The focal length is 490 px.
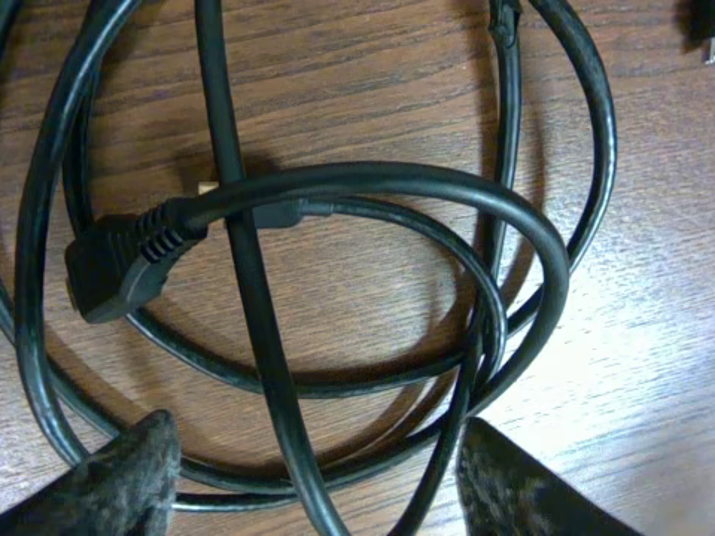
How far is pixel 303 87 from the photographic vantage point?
12.5 centimetres

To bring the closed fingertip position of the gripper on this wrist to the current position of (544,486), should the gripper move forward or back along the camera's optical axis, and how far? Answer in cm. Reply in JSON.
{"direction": "back", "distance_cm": 2.6}

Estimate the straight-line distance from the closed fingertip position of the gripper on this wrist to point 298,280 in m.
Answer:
0.06

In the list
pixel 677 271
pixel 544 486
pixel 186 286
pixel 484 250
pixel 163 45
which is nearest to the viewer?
pixel 544 486

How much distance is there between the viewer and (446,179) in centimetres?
8.7

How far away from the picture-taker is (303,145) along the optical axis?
131 mm

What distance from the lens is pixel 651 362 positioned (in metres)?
0.20

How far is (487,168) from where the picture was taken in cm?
14.9

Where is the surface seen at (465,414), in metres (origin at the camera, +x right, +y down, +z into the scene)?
(0.037, 0.050, 0.168)

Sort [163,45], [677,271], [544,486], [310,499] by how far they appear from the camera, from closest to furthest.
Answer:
[544,486], [310,499], [163,45], [677,271]

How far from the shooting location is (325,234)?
0.14 metres

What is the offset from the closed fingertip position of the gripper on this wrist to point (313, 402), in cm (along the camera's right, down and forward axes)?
(-0.8, 1.2, 6.8)

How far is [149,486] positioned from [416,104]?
0.367 feet

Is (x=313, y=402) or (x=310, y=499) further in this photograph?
(x=313, y=402)

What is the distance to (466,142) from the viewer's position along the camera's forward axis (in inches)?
5.66

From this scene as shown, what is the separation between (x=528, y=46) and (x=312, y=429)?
0.451 ft

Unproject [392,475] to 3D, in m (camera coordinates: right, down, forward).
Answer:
(0.013, 0.080, 0.186)

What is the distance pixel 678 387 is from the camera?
0.690 ft

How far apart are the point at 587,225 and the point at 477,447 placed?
3.67 inches

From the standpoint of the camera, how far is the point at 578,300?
17.8 cm

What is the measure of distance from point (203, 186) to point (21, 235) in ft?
0.14

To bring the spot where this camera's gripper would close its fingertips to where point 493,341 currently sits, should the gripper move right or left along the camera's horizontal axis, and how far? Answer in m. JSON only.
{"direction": "right", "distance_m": 0.052}

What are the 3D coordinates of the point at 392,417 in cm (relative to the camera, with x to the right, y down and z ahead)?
(1.2, 5.4, 17.5)

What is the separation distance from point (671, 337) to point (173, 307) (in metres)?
0.19

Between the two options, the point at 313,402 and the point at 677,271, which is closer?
the point at 313,402

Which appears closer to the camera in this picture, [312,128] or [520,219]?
[520,219]
